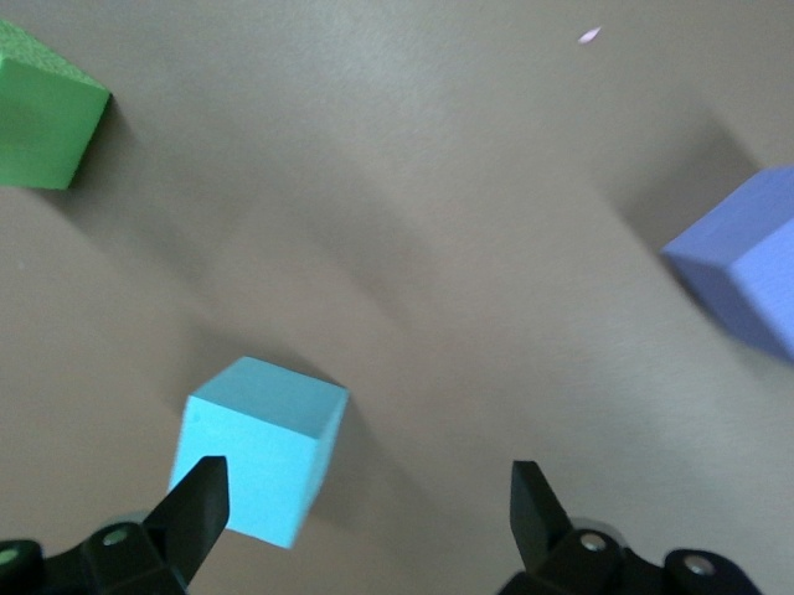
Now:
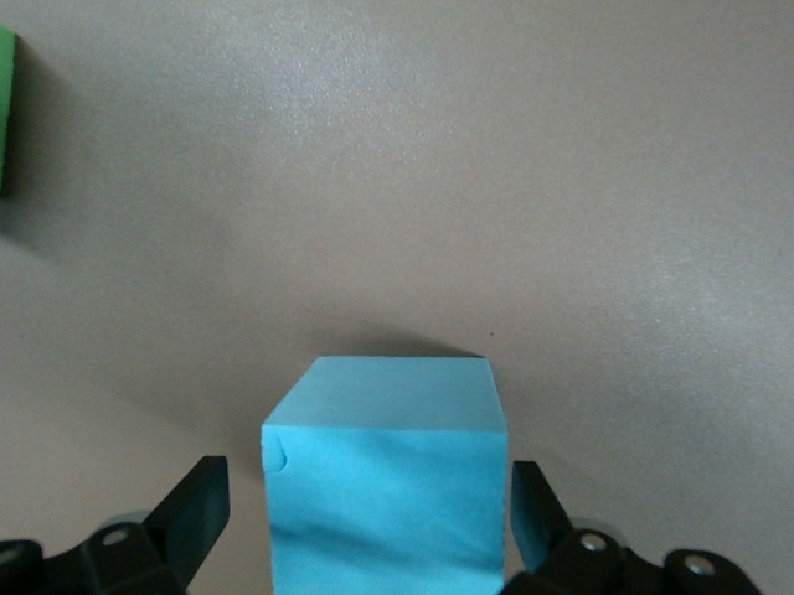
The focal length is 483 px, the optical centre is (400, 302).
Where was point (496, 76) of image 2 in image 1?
[402, 222]
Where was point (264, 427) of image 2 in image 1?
[190, 396]
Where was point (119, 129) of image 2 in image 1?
[159, 172]
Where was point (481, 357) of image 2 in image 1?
[345, 388]
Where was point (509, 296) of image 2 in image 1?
[373, 356]
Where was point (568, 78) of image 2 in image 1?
[444, 238]
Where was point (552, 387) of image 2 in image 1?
[384, 419]
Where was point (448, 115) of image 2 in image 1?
[366, 236]
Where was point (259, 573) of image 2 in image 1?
[167, 480]
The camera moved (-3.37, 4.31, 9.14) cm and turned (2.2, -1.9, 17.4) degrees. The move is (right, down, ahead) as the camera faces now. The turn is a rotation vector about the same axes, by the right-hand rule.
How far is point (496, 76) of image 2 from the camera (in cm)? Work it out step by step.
Match in image 1: (402, 222)
Lens distortion: small
Without the rotation = (402, 222) rotated by (-2.2, 1.9, -17.4) degrees = (397, 241)
Parallax in y = 241 - 76 = 165 px
Pixels from centre = 241 - 302 = -61 px
Depth = (focal length * move down - pixels from centre * move ahead) / parallax = (483 * 4.31 - (-61) * 9.14) / 165 = (2081.73 - (-557.54)) / 165 = 2639.27 / 165 = 16.0 cm
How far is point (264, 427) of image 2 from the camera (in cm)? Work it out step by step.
Match in image 1: (190, 396)
Lens distortion: small
Without the rotation = (190, 396) rotated by (-2.2, 1.9, -17.4) degrees = (247, 470)
Parallax in y = 470 - 427 = 43 px
Pixels from centre = 470 - 302 = 168 px
Depth = (focal length * move down - pixels from centre * move ahead) / parallax = (483 * 4.31 - 168 * 9.14) / 43 = (2081.73 - 1535.52) / 43 = 546.21 / 43 = 12.7 cm
